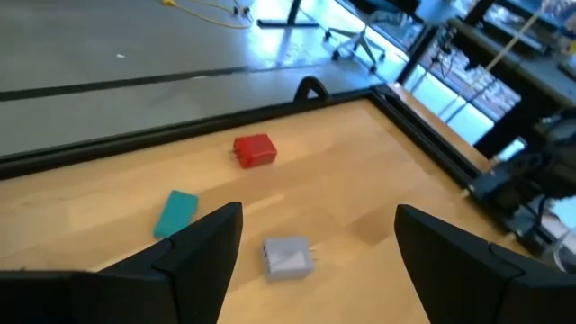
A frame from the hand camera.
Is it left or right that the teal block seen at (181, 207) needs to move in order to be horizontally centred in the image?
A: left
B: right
B
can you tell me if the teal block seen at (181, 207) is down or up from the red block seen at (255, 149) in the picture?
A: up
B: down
B
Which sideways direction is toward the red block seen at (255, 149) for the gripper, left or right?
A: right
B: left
B
